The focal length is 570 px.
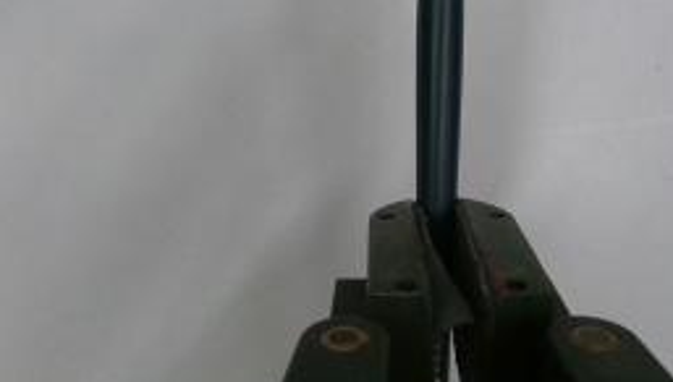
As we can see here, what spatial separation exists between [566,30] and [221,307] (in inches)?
4.25

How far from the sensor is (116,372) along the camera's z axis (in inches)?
5.48

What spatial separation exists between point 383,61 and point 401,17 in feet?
0.039

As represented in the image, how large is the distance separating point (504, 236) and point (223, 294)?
76mm

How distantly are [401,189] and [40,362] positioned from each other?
0.097 m

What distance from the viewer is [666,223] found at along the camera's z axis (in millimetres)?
133

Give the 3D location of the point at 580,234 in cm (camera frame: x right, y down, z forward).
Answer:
(5.9, 1.1, 13.4)

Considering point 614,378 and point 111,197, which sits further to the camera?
point 111,197

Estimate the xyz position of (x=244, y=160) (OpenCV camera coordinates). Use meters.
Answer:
(-0.022, -0.007, 0.140)

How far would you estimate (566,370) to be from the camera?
0.206 ft

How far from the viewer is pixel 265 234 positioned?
5.47 inches

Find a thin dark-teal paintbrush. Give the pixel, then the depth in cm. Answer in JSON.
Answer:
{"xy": [441, 77], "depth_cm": 8.3}

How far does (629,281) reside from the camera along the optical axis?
0.133 m

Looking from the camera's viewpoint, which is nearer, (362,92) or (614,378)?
(614,378)

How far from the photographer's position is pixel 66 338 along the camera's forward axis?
0.461ft

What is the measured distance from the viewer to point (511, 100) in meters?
0.137

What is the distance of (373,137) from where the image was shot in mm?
139
